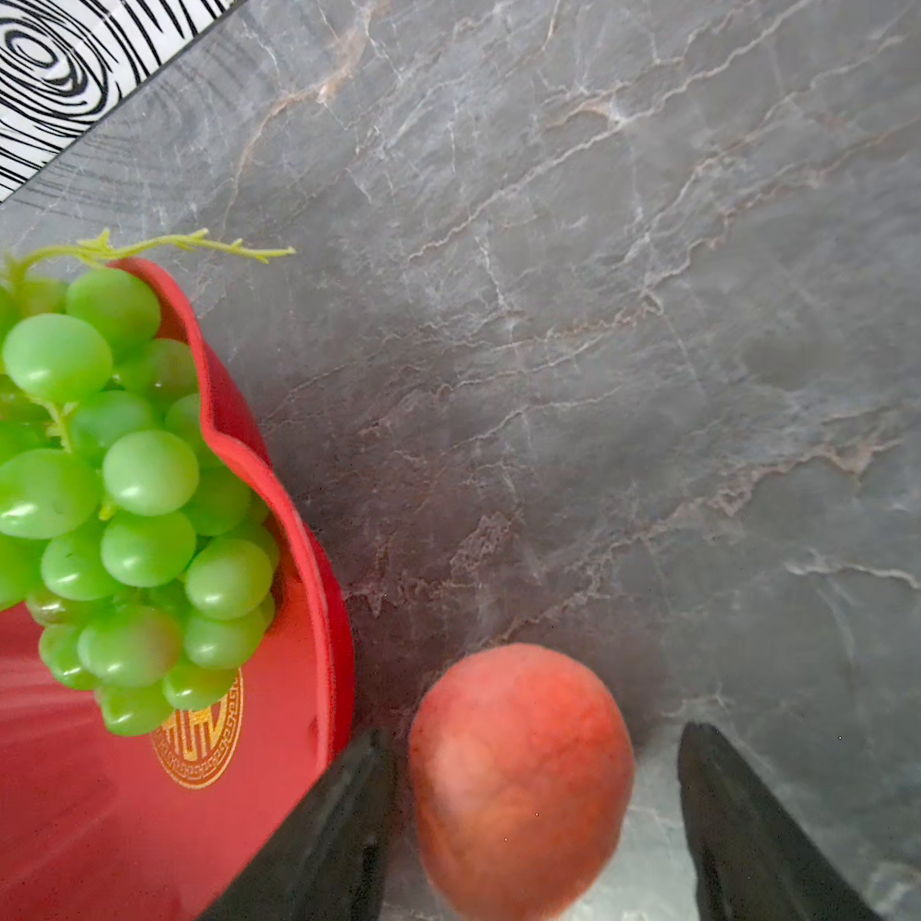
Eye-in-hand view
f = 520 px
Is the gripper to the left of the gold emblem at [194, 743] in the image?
no
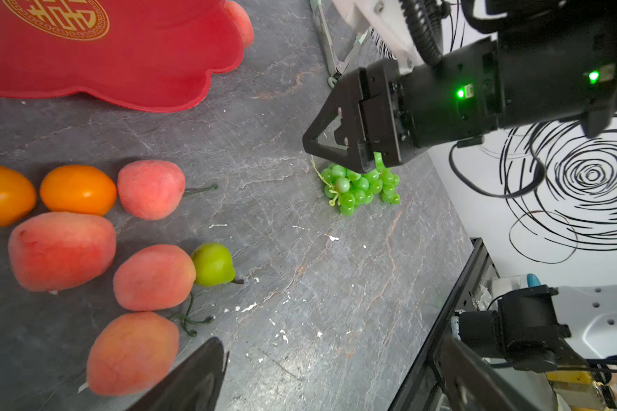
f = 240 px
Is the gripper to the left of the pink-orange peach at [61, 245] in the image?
no
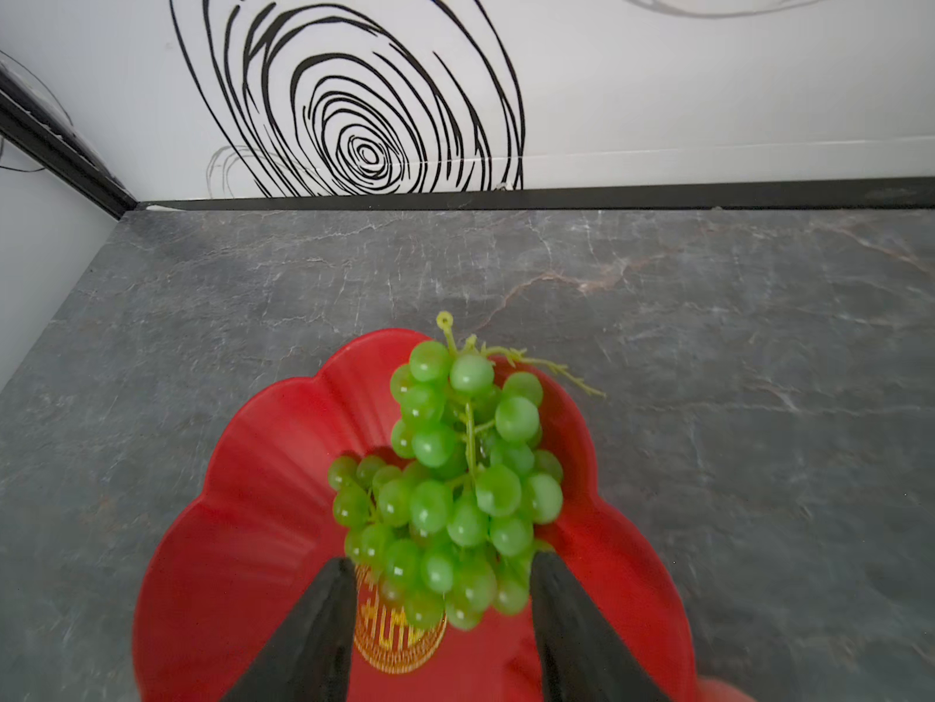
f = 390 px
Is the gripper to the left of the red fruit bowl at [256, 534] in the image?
no
